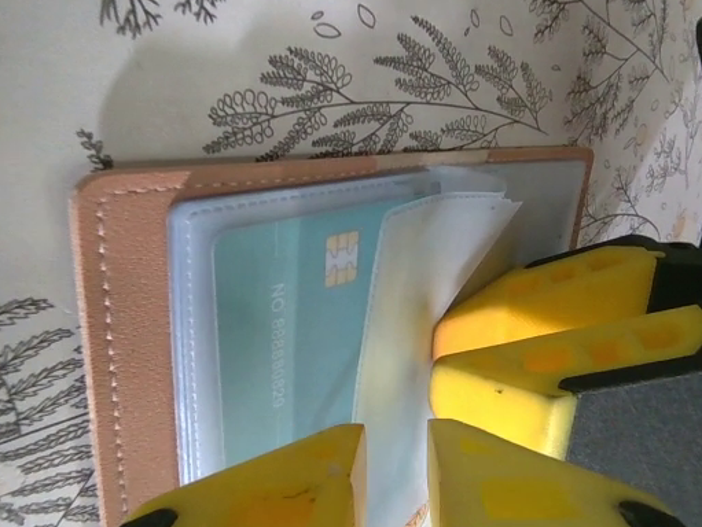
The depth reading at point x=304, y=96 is 4.1 in.
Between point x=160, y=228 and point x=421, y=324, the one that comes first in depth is point x=160, y=228.
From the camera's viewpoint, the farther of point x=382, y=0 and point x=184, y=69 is point x=382, y=0.
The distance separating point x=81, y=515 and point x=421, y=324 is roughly 3.3 in.
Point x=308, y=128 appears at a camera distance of 4.2 in.
